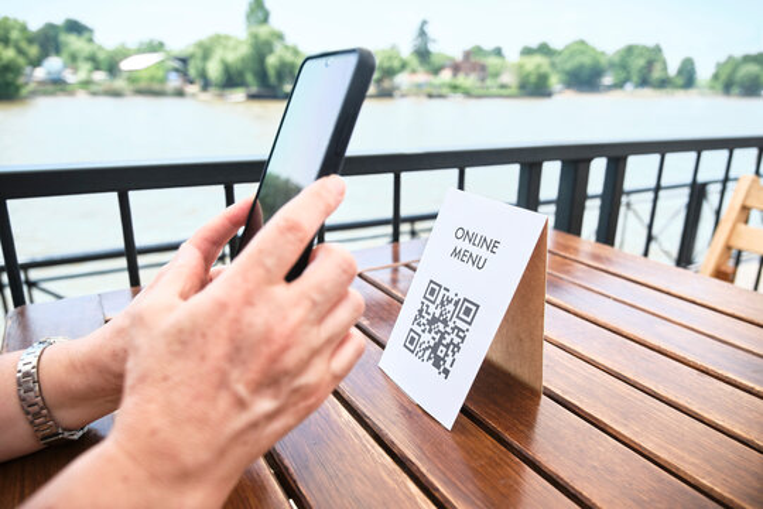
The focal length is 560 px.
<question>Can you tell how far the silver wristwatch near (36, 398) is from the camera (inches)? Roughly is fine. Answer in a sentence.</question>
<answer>The silver wristwatch near (36, 398) lies at roughly 14 in from the camera.</answer>
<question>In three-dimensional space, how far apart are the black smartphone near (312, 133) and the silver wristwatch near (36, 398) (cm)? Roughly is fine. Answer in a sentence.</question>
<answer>The distance separating the black smartphone near (312, 133) and the silver wristwatch near (36, 398) is roughly 24 cm.</answer>
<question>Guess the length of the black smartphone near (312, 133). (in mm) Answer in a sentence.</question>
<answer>Based on the photo, the length of the black smartphone near (312, 133) is estimated at 130 mm.</answer>
